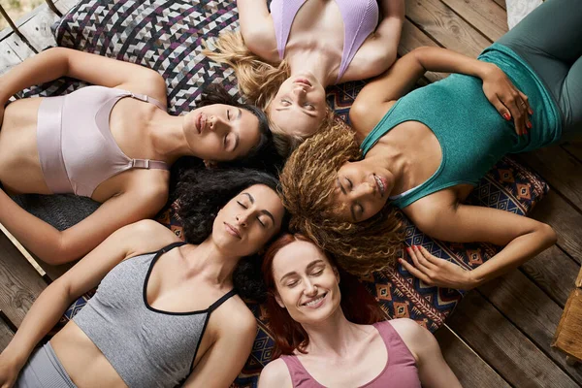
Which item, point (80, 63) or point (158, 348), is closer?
point (158, 348)

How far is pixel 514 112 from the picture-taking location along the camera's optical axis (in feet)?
9.26

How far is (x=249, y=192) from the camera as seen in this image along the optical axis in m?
2.67

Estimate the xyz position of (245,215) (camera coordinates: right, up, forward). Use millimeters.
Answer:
(-224, -109, 2559)

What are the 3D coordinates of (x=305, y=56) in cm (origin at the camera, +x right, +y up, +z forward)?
(8, 82, 308)

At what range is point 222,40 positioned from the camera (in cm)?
319

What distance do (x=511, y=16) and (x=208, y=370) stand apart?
9.45 ft

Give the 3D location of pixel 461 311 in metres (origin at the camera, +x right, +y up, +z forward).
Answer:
(1.02, -0.71, 3.10)

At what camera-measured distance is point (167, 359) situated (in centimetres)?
257

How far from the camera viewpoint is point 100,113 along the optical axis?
283cm

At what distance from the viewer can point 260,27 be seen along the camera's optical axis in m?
3.06

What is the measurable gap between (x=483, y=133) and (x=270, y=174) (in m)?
1.20

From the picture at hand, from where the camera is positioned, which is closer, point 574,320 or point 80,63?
point 574,320

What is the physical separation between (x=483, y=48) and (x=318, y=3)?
3.86 feet

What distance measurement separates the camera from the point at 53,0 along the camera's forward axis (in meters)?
3.39

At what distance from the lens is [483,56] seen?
120 inches

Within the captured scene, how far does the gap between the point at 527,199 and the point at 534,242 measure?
0.37 m

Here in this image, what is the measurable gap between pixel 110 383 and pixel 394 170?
1824 millimetres

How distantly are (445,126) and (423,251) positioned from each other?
71 centimetres

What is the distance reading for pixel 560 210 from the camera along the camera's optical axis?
3197mm
